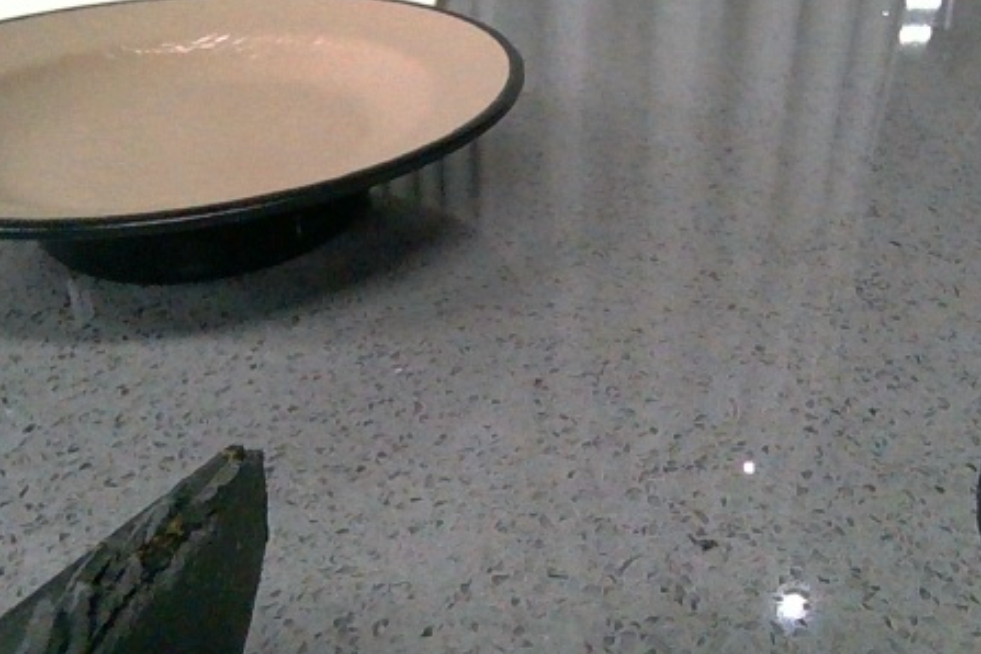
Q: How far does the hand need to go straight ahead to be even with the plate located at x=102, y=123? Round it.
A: 23 cm
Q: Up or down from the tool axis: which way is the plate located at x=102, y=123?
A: down
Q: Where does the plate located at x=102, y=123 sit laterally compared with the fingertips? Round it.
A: left by 17 cm
